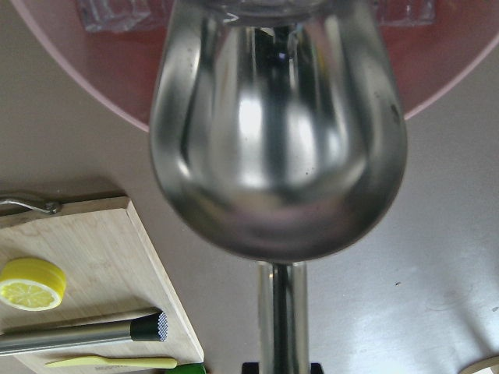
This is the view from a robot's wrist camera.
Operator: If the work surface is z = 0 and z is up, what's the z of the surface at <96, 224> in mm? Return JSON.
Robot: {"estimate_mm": 17}
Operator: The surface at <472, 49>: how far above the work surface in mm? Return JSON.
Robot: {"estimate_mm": 88}
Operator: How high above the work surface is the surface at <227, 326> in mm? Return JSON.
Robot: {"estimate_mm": 0}
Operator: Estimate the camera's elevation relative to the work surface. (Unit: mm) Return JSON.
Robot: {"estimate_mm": 238}
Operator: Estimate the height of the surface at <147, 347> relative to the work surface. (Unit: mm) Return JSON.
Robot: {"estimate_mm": 18}
